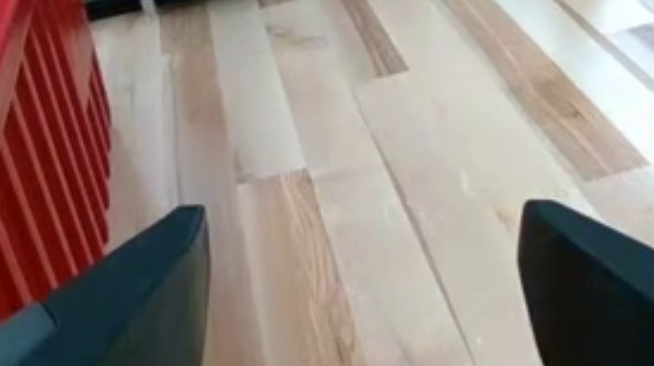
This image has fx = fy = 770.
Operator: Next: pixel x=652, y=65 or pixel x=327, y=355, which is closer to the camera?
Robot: pixel x=327, y=355
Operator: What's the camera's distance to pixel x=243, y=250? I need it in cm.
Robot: approximately 43.4 centimeters
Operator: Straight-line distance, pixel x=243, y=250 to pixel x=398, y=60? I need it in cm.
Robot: approximately 21.5 centimeters
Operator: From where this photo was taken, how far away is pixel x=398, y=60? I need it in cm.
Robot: approximately 57.4 centimeters
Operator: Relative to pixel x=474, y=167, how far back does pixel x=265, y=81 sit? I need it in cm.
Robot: approximately 12.1 centimeters
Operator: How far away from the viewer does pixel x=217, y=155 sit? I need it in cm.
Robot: approximately 51.2 centimeters
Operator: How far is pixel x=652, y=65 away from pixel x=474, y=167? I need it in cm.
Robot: approximately 15.6 centimeters
